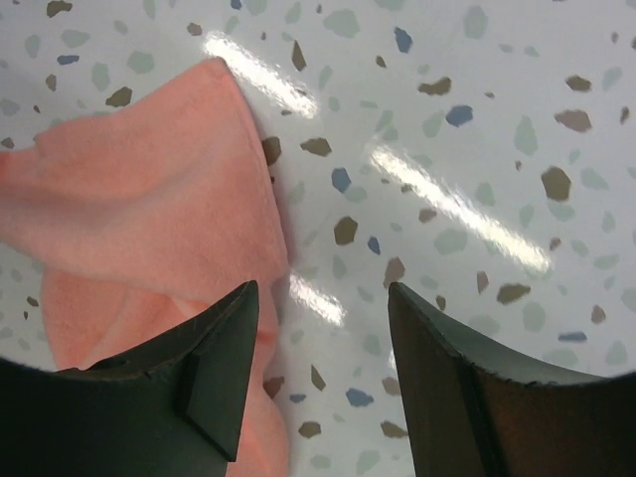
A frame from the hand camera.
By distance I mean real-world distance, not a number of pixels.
**The spot at pixel <44, 305> and the spot at pixel <434, 95>: distance? Reply in plain English.**
The spot at pixel <44, 305> and the spot at pixel <434, 95> sit about 304 millimetres from each other.

**Measure how far the spot at pixel <558, 130> and the spot at pixel <418, 299> are from each other. Reply in plain English.**
The distance from the spot at pixel <558, 130> to the spot at pixel <418, 299> is 173 millimetres.

**I'd like the distance from the camera to the spot at pixel <418, 299>. Reply in plain English.**
The distance from the camera to the spot at pixel <418, 299> is 123 millimetres.

**How far from the spot at pixel <17, 331> is the spot at pixel <80, 245>? Reply in plain English.**
Measured in 3D, the distance from the spot at pixel <80, 245> to the spot at pixel <17, 331> is 133 millimetres.

**Looking at this photo, would you say the spot at pixel <44, 305> is nearer to the camera than the spot at pixel <558, 130>? (Y/N)**
N

**Assess if the spot at pixel <17, 331> is at a larger distance from the camera than the spot at pixel <434, 95>. (Y/N)**
Y

**How far is the spot at pixel <80, 245> from me, looking through this camera? Reply in plain English.**
As far as I can tell, the spot at pixel <80, 245> is 223 millimetres from the camera.

**Given 150 millimetres, is the spot at pixel <330, 156> nearer the camera than that? (Y/N)**
N

